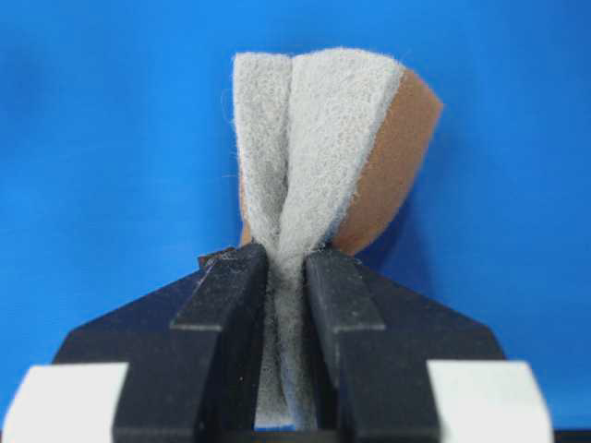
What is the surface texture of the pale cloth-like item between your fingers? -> Soft and fuzzy
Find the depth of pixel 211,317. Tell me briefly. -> Around 3.5 inches.
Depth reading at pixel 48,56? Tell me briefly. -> 7.9 inches from the camera.
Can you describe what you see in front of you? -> My dark gripper fingers are closed around a folded, fuzzy cloth-like item with pale grey and brown sides. Behind it is a plain, bright blue surface that looks slightly out of focus. White parts are visible at the lower left and lower right, next to the dark fingers.
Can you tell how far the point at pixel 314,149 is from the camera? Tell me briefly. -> Estimated at 6.0 inches.
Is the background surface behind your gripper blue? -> Yes, the background surface is blue.
